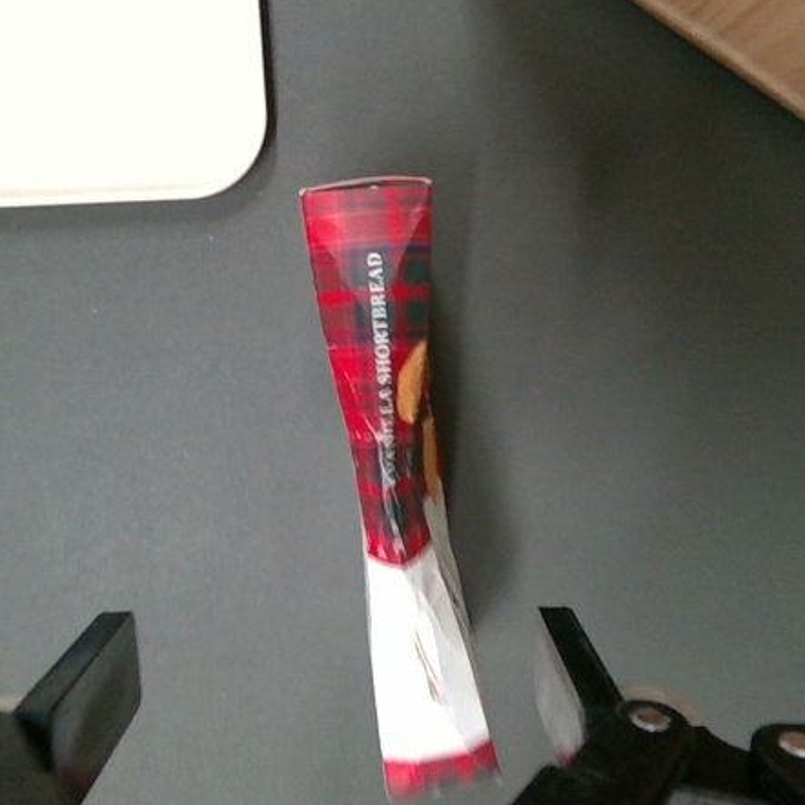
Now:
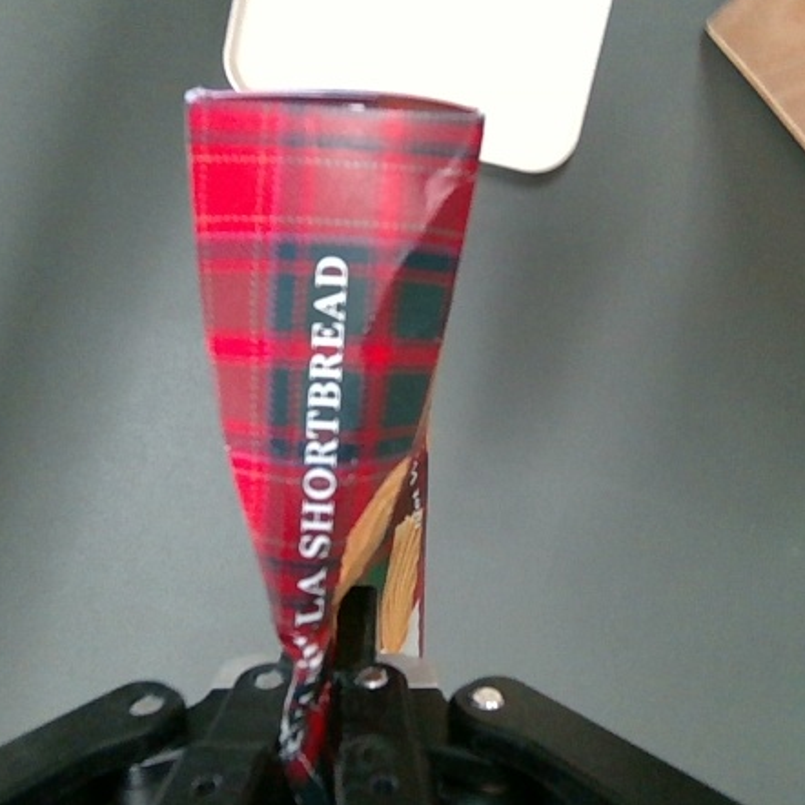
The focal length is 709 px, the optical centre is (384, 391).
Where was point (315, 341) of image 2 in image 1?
moved
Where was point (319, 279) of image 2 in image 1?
moved
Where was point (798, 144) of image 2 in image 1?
[657, 21]
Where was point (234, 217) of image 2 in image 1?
moved
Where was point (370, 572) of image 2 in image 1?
moved
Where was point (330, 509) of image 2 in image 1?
moved
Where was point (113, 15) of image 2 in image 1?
out of view
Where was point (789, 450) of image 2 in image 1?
[783, 520]
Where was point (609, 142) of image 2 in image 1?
[331, 109]
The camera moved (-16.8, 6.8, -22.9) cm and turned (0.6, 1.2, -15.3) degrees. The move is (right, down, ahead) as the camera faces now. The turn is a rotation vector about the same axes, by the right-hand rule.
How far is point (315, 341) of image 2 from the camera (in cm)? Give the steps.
Match in image 1: it moved, so can't triangulate
Depth by eye: about 10.1 cm
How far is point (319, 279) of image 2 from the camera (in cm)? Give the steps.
Match in image 1: it moved, so can't triangulate
Depth by eye: about 9.9 cm
